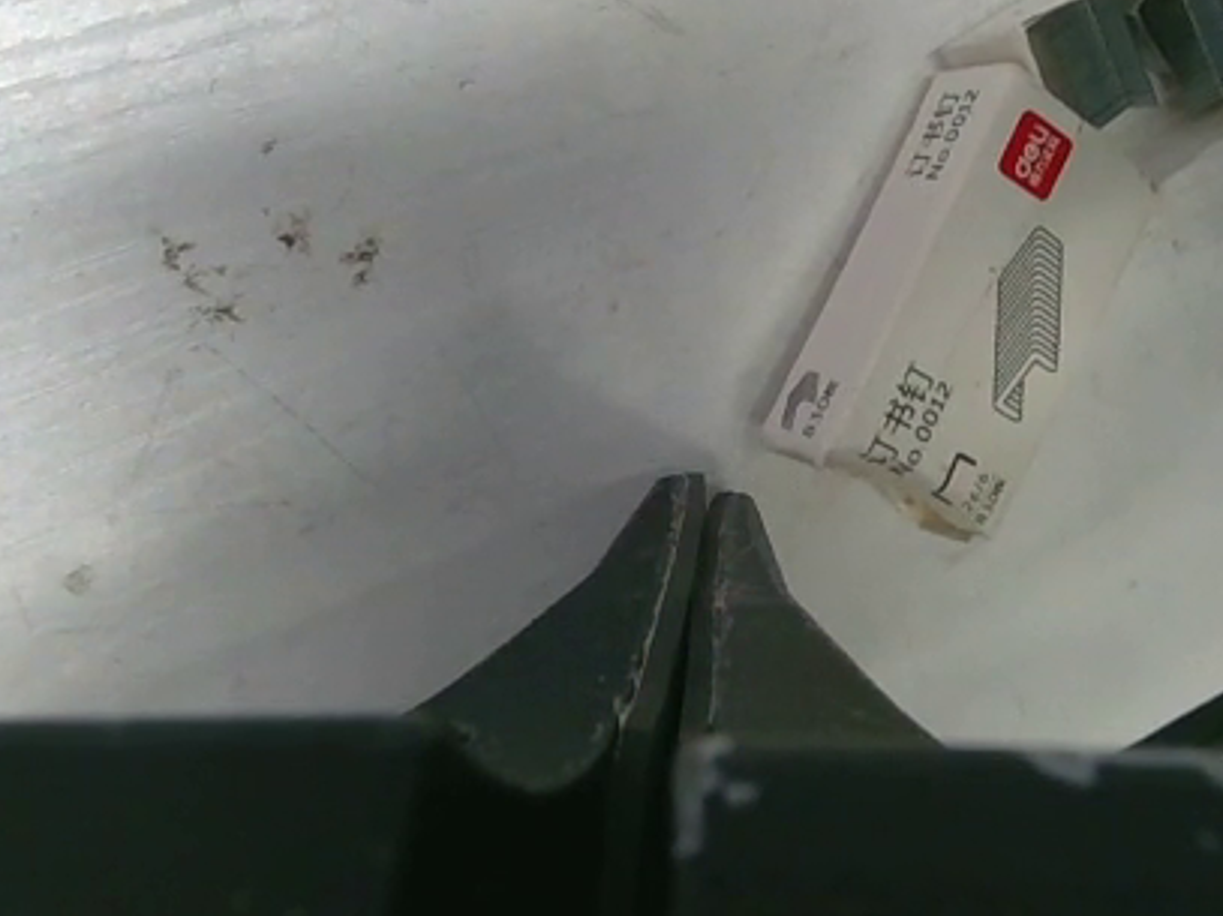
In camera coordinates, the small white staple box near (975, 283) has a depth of 14.6 cm.
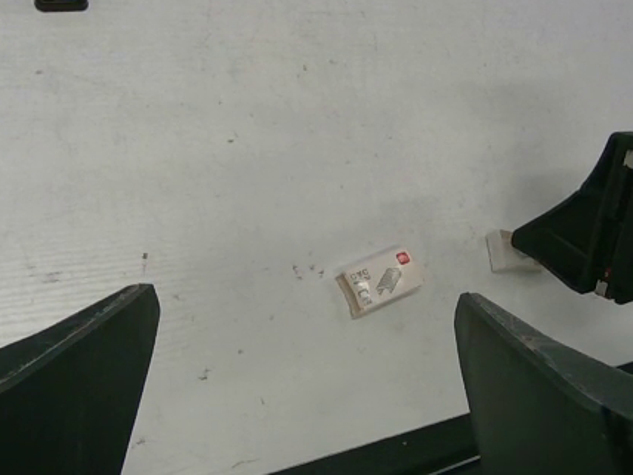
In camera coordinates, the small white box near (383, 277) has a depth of 38.7 cm.
